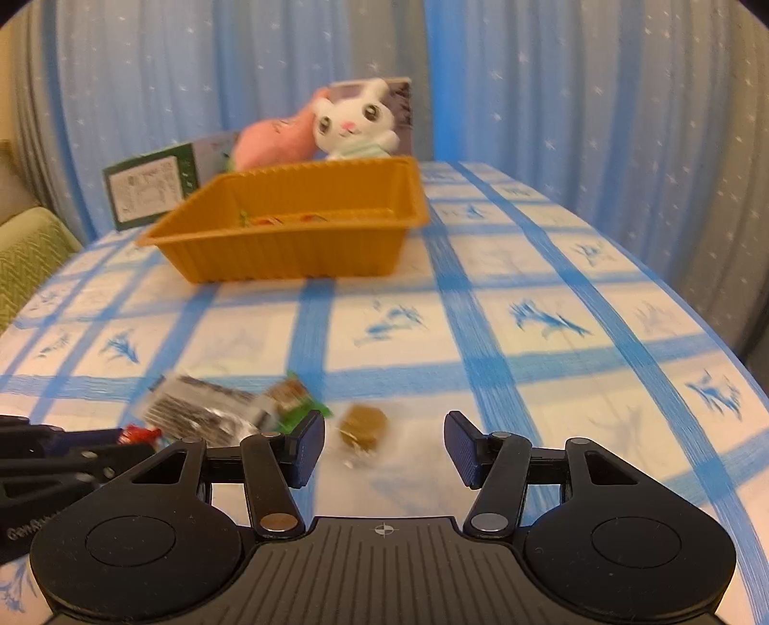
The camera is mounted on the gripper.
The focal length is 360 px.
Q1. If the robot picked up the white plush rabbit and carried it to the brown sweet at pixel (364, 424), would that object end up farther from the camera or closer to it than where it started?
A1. Closer

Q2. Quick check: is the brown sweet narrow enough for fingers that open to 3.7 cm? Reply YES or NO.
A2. YES

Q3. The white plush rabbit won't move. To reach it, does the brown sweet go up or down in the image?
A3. Up

